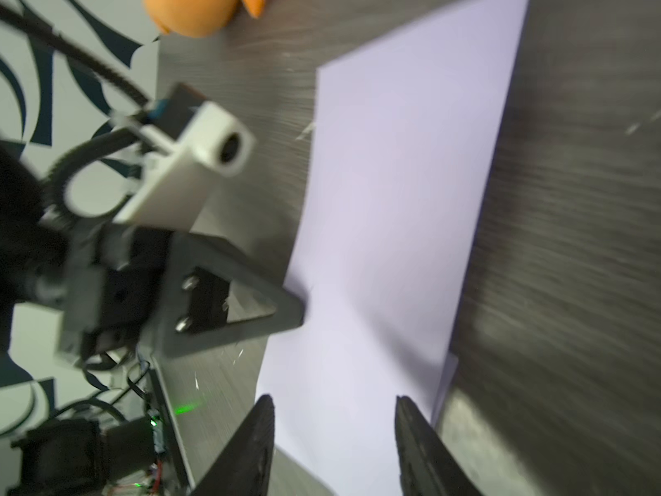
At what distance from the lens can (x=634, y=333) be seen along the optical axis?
0.227ft

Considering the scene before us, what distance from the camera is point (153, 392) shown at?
424 millimetres

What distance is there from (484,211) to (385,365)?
0.074m

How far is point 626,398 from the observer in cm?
7.0

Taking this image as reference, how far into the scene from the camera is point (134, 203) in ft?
0.507

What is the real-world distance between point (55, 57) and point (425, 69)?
59.4 centimetres

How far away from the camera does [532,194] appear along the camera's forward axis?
8.5 centimetres

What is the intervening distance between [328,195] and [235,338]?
3.54 inches

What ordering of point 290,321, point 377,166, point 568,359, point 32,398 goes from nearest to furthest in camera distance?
point 568,359 < point 377,166 < point 290,321 < point 32,398

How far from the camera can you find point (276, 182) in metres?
0.191

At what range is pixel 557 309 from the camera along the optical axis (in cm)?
8.1

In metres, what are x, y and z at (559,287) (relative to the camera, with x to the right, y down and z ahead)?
(0.067, 0.011, 0.080)

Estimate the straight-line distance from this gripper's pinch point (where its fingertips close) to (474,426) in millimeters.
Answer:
52

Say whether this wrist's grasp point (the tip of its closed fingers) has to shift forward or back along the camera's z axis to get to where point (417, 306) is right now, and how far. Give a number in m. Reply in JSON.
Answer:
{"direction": "forward", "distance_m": 0.020}

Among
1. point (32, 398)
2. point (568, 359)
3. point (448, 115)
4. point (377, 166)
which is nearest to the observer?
point (568, 359)

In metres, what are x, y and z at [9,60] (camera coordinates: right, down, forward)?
(-0.459, -0.252, 0.407)

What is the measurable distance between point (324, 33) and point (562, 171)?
0.451 ft

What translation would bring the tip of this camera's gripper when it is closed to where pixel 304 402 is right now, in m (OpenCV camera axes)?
(-0.017, 0.037, 0.075)

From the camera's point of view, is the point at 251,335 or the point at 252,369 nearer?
the point at 251,335

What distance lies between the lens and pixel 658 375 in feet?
0.217

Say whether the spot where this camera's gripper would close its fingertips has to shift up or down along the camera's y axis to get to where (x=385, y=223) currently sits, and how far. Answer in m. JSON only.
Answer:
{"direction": "up", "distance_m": 0.062}

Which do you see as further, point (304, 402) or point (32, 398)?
point (32, 398)

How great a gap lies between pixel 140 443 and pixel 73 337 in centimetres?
34.0

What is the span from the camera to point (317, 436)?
0.160 metres

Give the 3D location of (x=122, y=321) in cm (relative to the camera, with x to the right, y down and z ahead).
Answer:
(-10.3, 3.4, 13.9)

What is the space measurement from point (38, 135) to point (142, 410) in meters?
0.438
